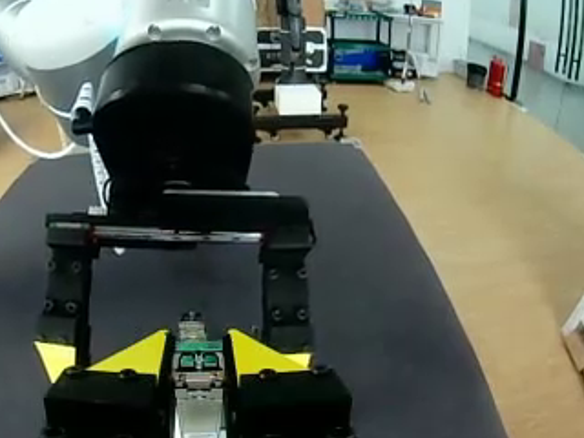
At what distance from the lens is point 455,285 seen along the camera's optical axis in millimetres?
1479

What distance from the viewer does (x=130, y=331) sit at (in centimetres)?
36.8

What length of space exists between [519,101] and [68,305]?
467.2 centimetres

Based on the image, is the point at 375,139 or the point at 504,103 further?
the point at 504,103

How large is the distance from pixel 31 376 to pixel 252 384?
33.9 centimetres

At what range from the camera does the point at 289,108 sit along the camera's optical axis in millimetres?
2401

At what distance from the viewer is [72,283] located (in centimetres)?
16.0

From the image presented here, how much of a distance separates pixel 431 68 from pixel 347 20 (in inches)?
47.09

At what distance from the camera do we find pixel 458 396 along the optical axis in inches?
12.55

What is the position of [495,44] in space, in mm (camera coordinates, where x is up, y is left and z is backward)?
(1953, -2519, -3773)

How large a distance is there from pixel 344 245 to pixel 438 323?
0.166m

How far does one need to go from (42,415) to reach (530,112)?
4.409m

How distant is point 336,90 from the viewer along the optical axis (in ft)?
11.496

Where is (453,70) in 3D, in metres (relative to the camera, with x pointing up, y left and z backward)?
(1.804, -2.126, -4.332)

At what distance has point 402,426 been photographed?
0.977ft

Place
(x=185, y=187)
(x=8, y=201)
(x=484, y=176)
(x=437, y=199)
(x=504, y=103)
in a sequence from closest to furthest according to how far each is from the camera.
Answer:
(x=185, y=187) → (x=8, y=201) → (x=437, y=199) → (x=484, y=176) → (x=504, y=103)

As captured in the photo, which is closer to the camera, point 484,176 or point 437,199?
point 437,199

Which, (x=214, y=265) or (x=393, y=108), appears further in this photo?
(x=393, y=108)

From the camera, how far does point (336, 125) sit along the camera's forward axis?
233.2cm

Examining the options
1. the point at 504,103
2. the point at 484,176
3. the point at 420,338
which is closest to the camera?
the point at 420,338

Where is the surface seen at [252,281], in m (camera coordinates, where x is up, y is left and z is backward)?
(-0.073, 0.044, -0.443)

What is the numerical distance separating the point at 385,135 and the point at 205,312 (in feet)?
8.129

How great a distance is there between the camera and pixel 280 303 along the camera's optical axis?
178 mm
